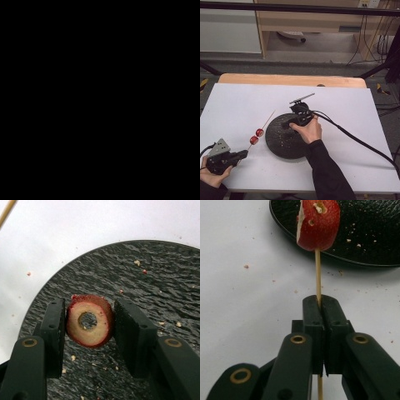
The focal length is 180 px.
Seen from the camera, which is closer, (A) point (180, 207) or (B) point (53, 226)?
(A) point (180, 207)

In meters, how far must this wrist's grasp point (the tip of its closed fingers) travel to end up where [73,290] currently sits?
0.071

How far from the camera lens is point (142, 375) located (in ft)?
0.256

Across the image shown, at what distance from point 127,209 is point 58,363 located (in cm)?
19.3

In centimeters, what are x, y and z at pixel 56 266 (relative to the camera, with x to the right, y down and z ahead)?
(-5.3, -4.1, 21.3)

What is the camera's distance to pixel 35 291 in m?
0.211

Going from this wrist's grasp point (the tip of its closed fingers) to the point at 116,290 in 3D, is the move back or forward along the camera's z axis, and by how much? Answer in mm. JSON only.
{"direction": "forward", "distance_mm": 59}

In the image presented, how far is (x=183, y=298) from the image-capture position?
0.154m

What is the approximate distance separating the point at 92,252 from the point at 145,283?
5.8 centimetres

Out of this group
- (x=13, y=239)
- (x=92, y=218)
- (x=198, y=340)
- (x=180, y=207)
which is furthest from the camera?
(x=13, y=239)

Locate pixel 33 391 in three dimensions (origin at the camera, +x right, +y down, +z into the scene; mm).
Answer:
(-17, 24, 45)

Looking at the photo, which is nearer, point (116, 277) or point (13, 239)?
point (116, 277)

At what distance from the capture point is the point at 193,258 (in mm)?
154

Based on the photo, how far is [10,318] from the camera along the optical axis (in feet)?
0.688

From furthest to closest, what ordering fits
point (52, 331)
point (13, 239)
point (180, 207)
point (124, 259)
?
point (13, 239)
point (180, 207)
point (124, 259)
point (52, 331)

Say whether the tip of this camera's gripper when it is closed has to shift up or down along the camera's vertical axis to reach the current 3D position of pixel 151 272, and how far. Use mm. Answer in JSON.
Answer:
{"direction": "up", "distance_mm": 33}

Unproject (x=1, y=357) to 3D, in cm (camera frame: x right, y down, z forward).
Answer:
(-11.4, 6.7, 19.7)

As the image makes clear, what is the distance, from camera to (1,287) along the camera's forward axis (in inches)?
8.95

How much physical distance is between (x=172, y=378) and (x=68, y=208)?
23.6 cm

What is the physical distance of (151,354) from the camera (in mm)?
73

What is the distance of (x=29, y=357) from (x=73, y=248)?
0.176 m

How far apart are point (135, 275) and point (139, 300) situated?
23mm

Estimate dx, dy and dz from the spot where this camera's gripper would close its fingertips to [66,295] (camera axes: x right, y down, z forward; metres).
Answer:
(-0.026, -0.013, 0.067)

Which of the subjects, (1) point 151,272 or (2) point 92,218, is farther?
(2) point 92,218

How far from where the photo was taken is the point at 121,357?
158 mm

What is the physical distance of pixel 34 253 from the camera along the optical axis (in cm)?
22.8
